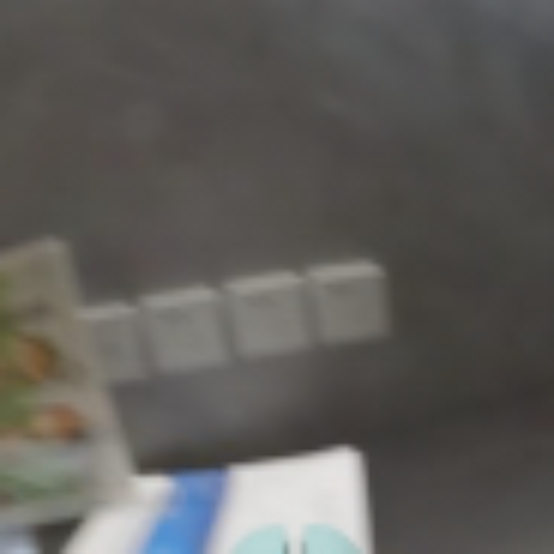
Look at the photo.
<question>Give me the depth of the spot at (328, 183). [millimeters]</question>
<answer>It's about 638 millimeters away.</answer>
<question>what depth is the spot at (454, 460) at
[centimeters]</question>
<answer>Its depth is about 58.2 centimeters.</answer>
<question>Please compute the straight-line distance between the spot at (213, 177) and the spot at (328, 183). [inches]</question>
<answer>They're about 5.4 inches apart.</answer>
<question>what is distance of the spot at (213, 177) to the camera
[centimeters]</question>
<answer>61.7 centimeters from the camera.</answer>
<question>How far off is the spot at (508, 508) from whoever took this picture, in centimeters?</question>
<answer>It's about 46.4 centimeters away.</answer>
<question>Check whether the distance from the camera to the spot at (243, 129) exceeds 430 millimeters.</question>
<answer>yes</answer>
